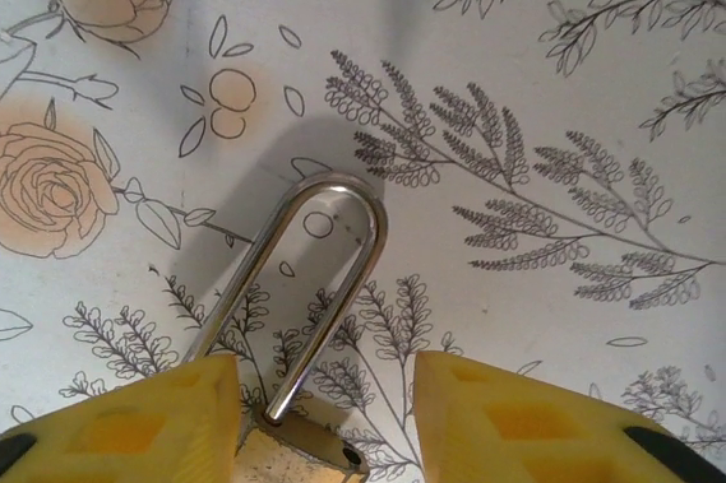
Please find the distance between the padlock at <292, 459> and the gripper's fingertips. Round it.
3 cm.
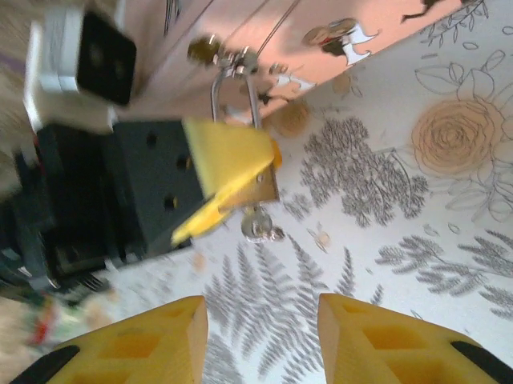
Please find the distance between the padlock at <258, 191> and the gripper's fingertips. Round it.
6 cm.
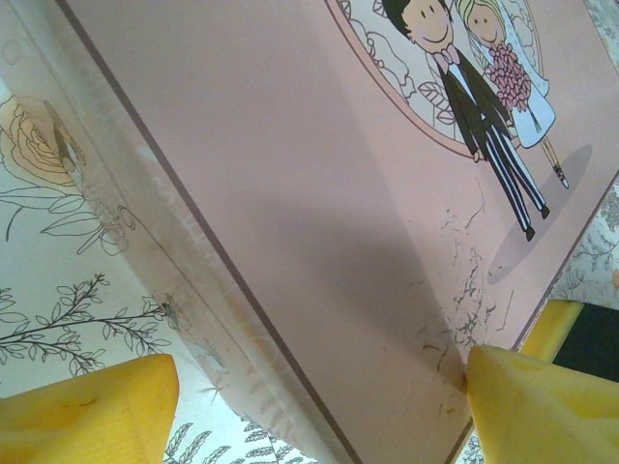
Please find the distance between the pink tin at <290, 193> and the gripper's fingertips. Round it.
5 cm.
